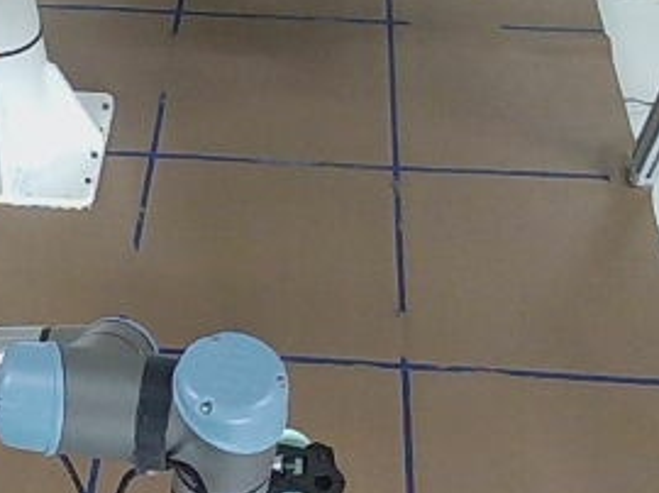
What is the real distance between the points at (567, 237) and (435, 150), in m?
0.265
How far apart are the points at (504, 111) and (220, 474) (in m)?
1.179
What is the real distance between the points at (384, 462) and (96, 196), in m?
0.630
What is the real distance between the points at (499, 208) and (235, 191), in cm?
41.5
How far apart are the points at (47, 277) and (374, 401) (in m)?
0.513
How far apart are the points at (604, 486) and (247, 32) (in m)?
1.053
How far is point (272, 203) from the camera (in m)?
1.414
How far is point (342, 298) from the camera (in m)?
1.306
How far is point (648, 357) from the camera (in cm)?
124.8
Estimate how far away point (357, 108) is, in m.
1.555
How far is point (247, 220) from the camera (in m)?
1.396
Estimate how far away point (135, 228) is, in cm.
139.0
